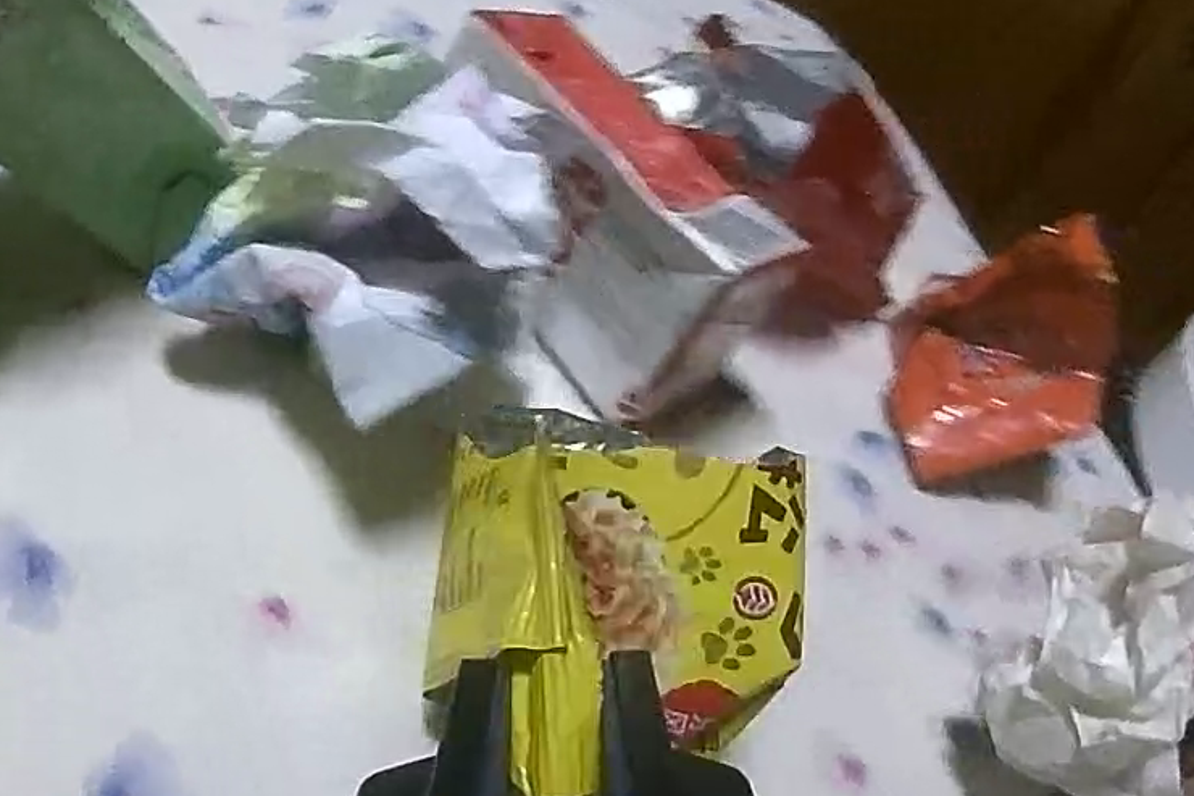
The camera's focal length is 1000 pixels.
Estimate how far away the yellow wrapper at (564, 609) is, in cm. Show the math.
Actual size ≈ 5.1 cm
Edges: (436, 590), (801, 646)
Size in pixels = √((801 − 436)² + (646 − 590)²) = 369 px
Depth = focal length × actual size / size in pixels = 1000 × 5.1 / 369 = 13.8 cm
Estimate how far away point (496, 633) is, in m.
0.12
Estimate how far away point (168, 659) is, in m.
0.15
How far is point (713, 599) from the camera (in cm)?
13.1
